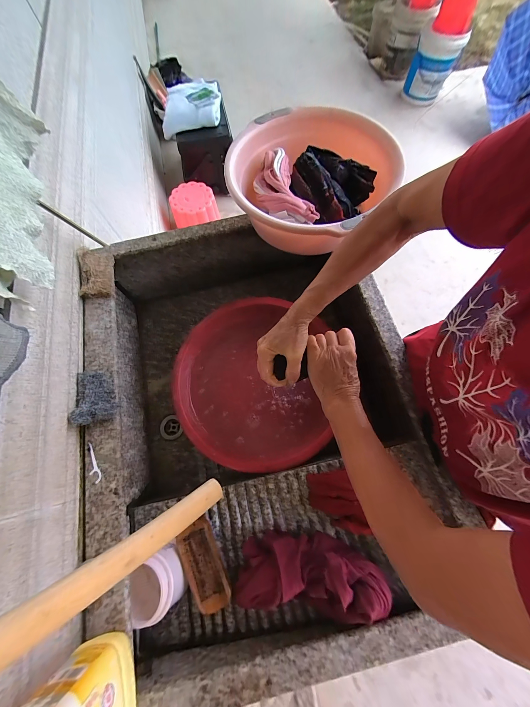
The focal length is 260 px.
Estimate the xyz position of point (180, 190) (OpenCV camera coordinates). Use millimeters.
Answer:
(-431, -832, 1315)

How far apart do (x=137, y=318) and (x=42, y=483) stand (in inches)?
18.78

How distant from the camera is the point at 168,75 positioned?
5.250 ft

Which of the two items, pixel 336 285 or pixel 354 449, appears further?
pixel 336 285

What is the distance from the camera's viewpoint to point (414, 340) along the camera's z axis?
1.487 ft

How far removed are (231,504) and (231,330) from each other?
14.42 inches

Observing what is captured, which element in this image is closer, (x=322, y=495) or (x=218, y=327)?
(x=322, y=495)

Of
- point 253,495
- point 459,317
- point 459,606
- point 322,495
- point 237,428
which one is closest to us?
point 459,606

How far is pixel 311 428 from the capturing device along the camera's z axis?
56.4cm

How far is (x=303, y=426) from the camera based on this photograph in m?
0.563

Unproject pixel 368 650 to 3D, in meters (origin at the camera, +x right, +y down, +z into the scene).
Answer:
(0.135, 0.389, 0.337)

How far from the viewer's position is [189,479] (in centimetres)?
61.1

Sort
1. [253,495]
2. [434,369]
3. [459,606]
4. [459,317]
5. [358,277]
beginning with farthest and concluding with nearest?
[253,495] → [358,277] → [434,369] → [459,317] → [459,606]

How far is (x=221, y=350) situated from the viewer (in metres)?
0.627

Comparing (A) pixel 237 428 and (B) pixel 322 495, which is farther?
(A) pixel 237 428

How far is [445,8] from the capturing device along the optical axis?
1.639 meters

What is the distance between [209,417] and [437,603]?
0.454 metres

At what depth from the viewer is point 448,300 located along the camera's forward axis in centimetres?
140.9

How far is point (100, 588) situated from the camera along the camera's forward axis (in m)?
0.170

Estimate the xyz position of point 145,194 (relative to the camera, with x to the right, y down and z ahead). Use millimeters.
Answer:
(-542, -721, 1170)

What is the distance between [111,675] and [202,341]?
0.512m

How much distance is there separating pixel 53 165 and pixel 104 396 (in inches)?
19.07

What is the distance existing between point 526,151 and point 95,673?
25.58 inches
